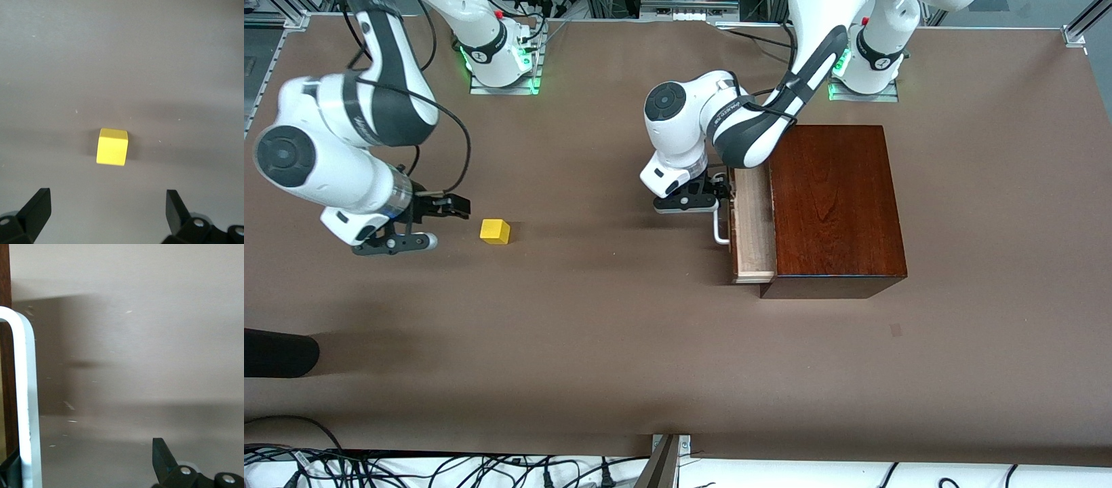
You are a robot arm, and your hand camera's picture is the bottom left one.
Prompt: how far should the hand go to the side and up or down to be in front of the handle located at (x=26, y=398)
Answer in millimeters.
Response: left by 36 / up by 50

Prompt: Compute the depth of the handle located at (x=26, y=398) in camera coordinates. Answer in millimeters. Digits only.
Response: 113

